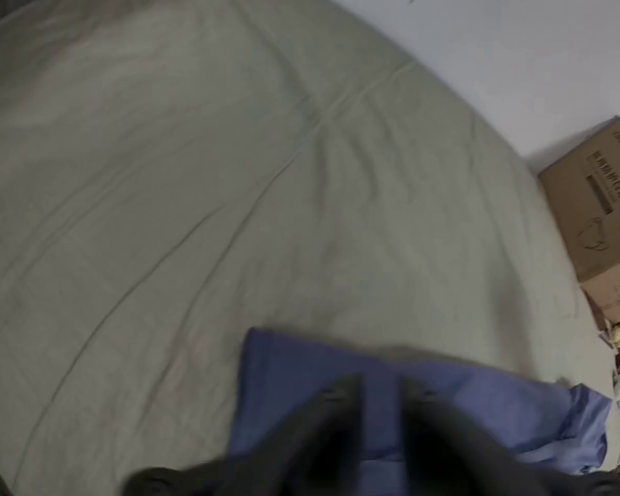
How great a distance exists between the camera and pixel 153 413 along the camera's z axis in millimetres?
147

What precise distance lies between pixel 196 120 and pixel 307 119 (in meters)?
0.137

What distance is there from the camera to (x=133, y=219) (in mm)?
197

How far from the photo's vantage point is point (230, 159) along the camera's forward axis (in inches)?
10.32

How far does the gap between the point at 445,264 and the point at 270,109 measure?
28.2 cm

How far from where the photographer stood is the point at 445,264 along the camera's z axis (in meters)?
0.336

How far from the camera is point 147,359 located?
0.161 metres

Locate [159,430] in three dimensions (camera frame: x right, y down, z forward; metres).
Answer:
(-0.097, 0.105, 0.143)

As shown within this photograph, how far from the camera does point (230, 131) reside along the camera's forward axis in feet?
0.911

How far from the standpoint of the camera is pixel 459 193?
0.449m

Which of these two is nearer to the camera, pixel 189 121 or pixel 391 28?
pixel 189 121

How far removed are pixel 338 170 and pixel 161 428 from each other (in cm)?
29.2

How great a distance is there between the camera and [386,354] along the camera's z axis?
0.776 feet

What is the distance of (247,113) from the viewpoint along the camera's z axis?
300 mm

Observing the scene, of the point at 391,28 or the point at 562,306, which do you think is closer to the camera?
the point at 562,306

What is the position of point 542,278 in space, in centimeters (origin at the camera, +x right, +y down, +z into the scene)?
(49.1, 6.7, 48.8)

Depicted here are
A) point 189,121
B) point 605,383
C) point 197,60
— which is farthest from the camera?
point 605,383

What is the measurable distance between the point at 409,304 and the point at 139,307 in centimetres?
23.6

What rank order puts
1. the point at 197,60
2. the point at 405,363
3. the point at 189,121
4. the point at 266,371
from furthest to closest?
the point at 197,60 → the point at 189,121 → the point at 405,363 → the point at 266,371

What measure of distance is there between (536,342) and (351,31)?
2.662ft

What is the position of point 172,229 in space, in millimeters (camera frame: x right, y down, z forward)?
(-103, -13, 208)

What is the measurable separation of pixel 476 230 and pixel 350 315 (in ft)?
1.003
